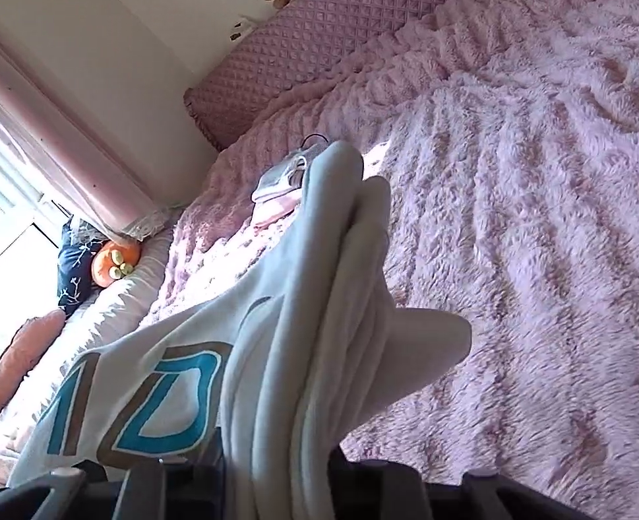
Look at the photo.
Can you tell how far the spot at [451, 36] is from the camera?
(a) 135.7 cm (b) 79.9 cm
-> a
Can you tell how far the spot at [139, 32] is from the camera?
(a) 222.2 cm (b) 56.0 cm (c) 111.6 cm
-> a
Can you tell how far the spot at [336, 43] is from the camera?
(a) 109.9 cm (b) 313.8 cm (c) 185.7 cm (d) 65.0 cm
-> c
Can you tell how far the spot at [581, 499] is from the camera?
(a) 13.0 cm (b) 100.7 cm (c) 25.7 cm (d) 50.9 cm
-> c
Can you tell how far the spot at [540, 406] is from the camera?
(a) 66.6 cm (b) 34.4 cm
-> b
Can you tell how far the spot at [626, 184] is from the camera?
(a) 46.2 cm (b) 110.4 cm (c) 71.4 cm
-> a
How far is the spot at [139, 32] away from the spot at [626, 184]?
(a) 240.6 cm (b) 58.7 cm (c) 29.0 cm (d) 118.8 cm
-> a
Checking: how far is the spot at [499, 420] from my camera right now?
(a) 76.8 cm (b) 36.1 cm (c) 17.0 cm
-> b
